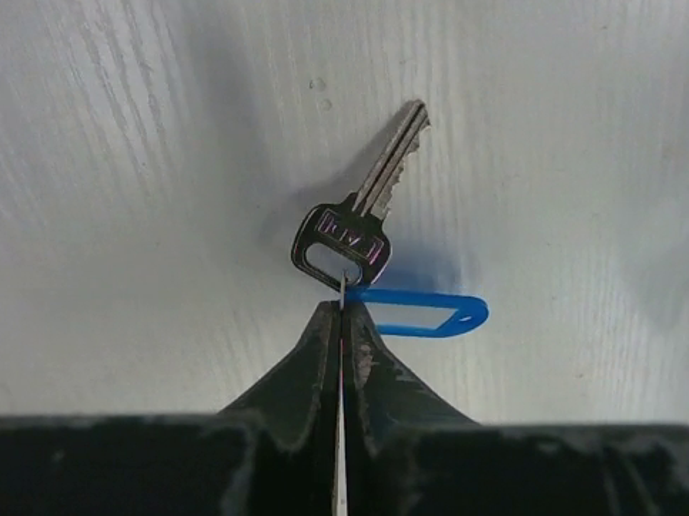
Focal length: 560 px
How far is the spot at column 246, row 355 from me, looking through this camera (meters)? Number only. 0.172
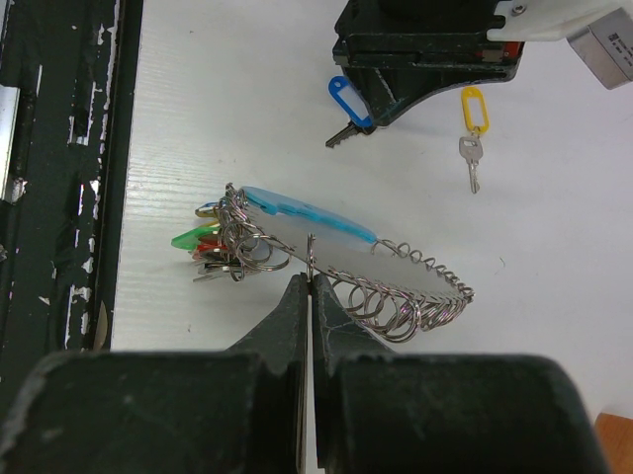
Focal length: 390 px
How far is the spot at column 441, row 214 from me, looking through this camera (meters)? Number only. 0.325
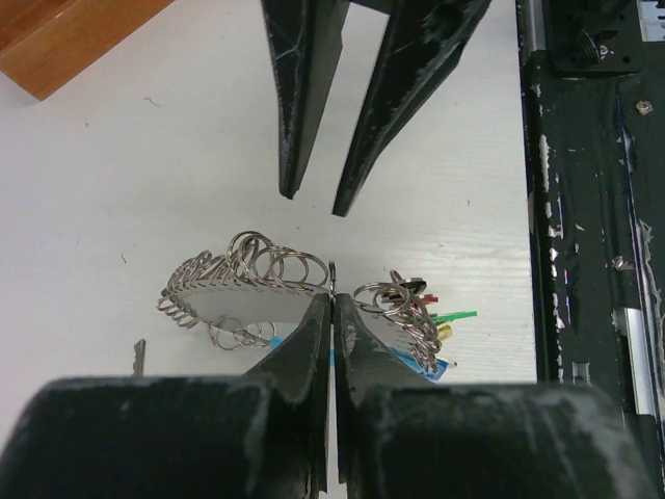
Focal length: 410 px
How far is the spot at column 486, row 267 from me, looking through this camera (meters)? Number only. 0.293
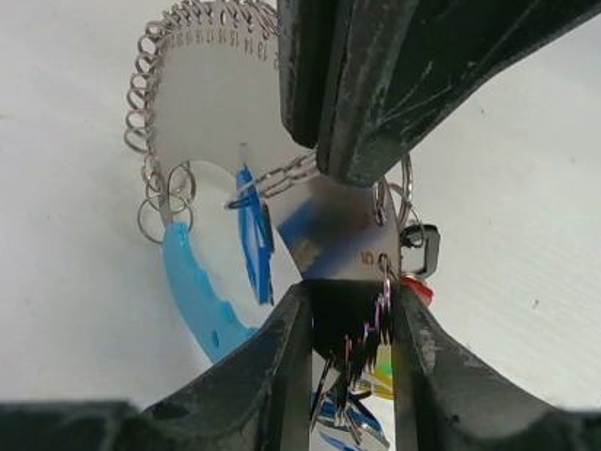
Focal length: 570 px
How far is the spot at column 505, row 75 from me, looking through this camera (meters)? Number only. 0.304
